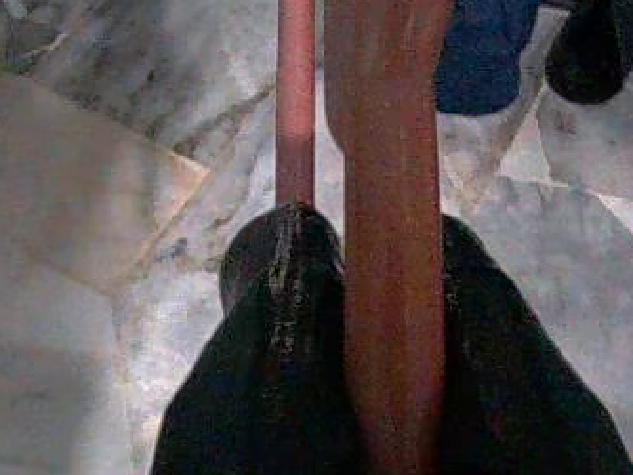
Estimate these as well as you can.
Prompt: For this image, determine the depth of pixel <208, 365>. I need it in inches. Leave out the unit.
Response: 2.5

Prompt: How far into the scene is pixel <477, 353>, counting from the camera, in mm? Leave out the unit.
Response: 63

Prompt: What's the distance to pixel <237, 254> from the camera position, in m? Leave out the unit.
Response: 0.093

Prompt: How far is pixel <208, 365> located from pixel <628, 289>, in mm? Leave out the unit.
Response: 881

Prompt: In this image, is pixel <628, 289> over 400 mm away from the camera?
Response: Yes

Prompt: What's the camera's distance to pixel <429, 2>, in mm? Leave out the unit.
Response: 62

